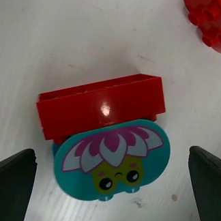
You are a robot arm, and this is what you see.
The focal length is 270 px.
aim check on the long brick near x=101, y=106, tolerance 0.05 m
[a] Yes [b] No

[a]

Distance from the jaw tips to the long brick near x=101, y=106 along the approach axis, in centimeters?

1.0 cm

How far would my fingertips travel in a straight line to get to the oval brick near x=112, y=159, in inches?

0.3 in

